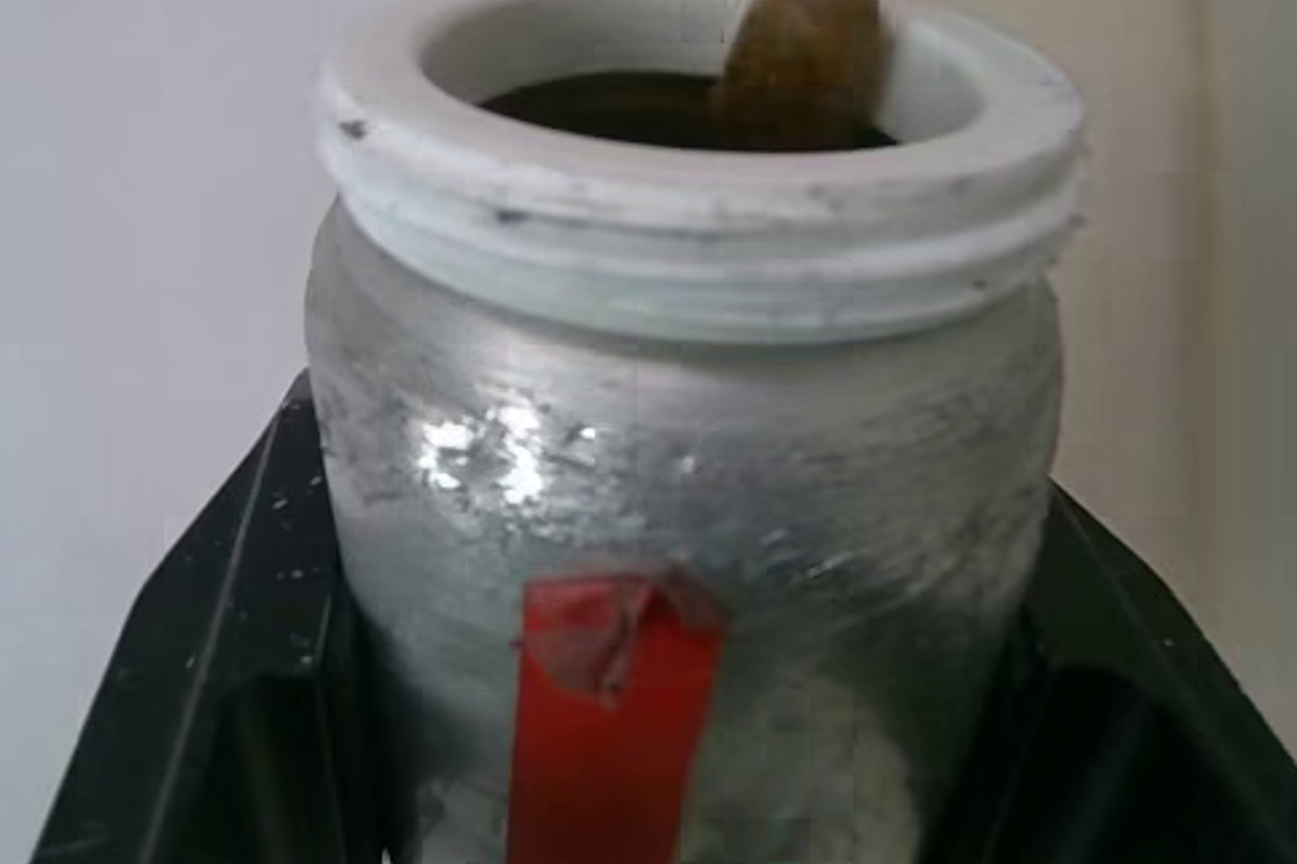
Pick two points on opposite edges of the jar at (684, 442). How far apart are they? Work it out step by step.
Real size: about 4.2 cm
Endpoints: (321, 429), (1050, 457)
Size in pixels = sqrt((1050 - 321)^2 + (457 - 429)^2) = 730 px
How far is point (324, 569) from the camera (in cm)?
6.5
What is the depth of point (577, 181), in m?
0.050
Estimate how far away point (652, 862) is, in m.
0.060
